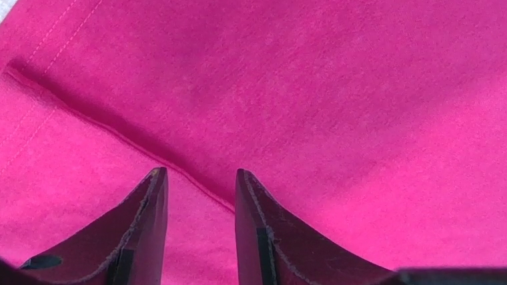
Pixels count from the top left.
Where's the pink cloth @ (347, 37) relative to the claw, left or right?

Right.

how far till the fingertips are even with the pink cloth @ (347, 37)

0.056 m.

